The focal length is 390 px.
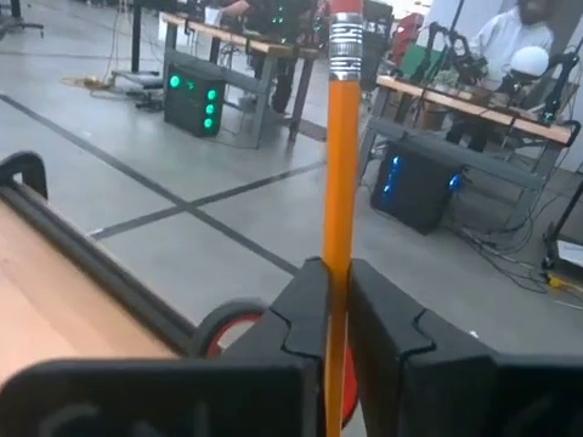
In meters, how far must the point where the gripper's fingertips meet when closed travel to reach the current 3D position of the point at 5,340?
0.31

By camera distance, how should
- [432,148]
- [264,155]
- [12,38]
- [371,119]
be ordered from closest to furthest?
[432,148]
[371,119]
[264,155]
[12,38]

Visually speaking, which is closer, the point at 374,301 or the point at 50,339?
the point at 374,301

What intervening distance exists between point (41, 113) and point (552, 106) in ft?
12.19

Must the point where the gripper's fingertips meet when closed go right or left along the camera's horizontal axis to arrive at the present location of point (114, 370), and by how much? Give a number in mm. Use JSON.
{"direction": "left", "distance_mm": 28}

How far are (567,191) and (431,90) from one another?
2.19m

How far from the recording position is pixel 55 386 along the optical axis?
3.5cm

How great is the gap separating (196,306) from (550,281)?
2.06m

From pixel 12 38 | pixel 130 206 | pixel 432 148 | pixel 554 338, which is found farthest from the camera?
pixel 12 38

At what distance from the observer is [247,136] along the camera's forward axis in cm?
349.5

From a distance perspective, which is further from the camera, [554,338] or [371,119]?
[371,119]

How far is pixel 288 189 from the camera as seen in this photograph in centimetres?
280.5

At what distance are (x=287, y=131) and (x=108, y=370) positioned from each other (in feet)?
13.42

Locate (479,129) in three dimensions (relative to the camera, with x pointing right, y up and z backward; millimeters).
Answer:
(1280, 610, -2653)

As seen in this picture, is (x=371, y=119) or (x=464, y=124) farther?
(x=371, y=119)

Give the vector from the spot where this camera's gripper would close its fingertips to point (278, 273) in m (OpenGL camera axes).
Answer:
(-0.074, -0.249, -1.815)

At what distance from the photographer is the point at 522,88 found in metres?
2.52

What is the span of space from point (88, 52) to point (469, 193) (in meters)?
4.77

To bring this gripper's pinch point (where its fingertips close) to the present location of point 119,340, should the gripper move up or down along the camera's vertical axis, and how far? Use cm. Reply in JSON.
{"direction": "down", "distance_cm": 8.3}

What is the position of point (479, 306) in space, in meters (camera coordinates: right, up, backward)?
(0.947, -0.443, -1.967)

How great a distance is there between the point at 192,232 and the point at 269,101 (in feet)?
5.42

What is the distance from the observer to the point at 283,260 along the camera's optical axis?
202.6 cm

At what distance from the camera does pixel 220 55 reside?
12.684 feet

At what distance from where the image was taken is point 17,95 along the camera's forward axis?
336.0cm

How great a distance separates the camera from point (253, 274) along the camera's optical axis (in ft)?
6.15

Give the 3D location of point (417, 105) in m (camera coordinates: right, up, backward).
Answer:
(0.909, 0.821, -2.824)

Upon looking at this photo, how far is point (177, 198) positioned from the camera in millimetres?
2360
